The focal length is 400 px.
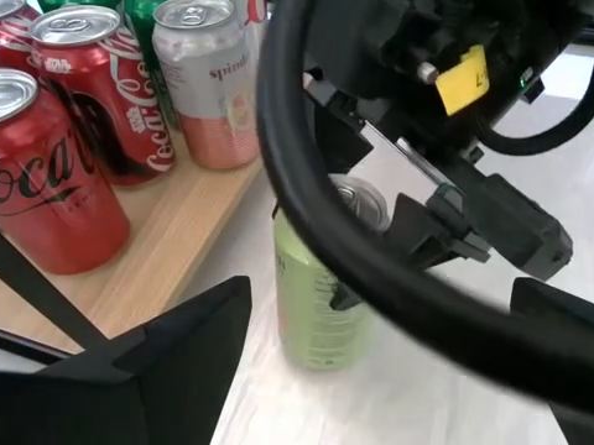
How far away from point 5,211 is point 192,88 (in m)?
0.141

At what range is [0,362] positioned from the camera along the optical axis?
26.7 cm

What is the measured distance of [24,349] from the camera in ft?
0.834

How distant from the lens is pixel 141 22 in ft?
0.985

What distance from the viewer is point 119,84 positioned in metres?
0.286

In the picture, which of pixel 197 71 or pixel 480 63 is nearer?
pixel 480 63

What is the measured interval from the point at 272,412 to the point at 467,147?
0.201m

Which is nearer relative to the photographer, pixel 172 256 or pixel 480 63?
pixel 480 63

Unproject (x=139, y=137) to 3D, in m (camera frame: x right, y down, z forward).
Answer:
(-0.119, -0.064, 0.316)

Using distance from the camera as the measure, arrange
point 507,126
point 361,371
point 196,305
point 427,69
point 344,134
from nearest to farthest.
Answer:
1. point 196,305
2. point 427,69
3. point 344,134
4. point 361,371
5. point 507,126

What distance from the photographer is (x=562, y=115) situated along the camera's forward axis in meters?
0.464

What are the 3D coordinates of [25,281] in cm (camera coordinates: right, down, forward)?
(-10.8, 2.3, 16.8)

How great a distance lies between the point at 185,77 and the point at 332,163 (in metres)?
0.138

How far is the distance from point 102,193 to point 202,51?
11.7 cm

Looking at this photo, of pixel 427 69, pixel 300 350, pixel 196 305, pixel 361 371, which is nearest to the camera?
pixel 196 305

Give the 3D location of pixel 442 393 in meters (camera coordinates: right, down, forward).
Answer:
(0.098, 0.116, 0.260)

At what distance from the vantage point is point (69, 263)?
0.891 ft

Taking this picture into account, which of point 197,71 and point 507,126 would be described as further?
point 507,126

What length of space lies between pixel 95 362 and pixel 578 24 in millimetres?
190

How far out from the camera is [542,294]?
0.086m

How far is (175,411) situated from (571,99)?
1.947ft

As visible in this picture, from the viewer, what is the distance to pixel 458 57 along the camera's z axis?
0.133m

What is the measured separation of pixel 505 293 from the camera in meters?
0.310
